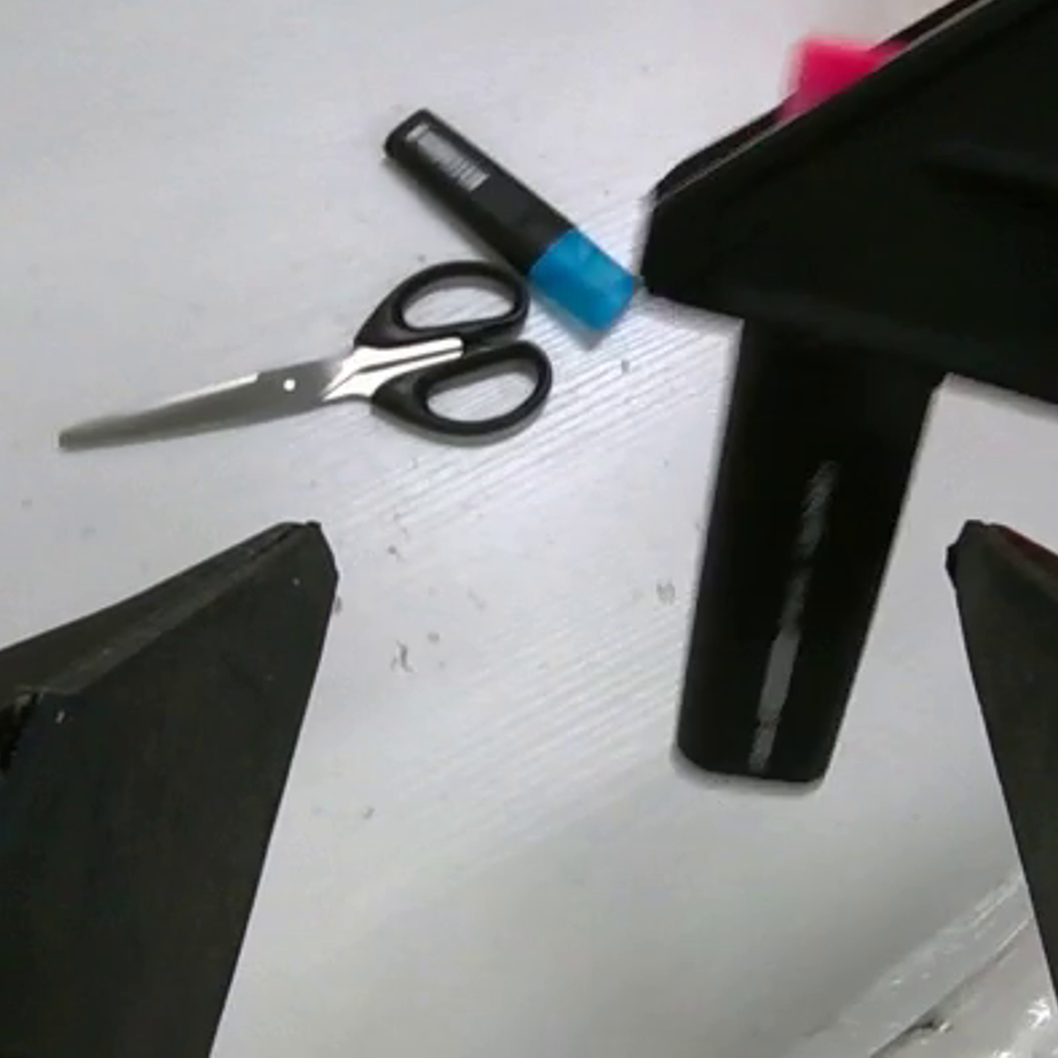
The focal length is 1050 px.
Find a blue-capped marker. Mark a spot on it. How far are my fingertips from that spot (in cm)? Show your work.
Where the fingertips would meet: at (640, 545), depth ≈ 14.9 cm
Blue-capped marker: at (464, 180), depth ≈ 37.5 cm
Ahead = object depth - fingertip depth = 37.5 - 14.9 = 22.6 cm
Right of the fingertips ≈ -7.2 cm
Down from the fingertips ≈ -10.6 cm
Distance = √(ahead² + right² + down²) = √(22.6² + (-7.2)² + (-10.6)²) = 26.0 cm
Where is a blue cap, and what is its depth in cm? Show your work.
Location: (571, 274)
Opposite edges: (545, 250), (619, 311)
Apparent size = √((619 - 545)² + (311 - 250)²) = 96 px
Actual size ≈ 3.4 cm
Distance = focal length · actual size / apparent size = 1050 · 3.4 / 96 = 37.2 cm
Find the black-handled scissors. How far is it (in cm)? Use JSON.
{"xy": [403, 362], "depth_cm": 35.7}
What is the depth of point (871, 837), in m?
0.348
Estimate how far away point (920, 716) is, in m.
0.366
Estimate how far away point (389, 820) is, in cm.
31.6
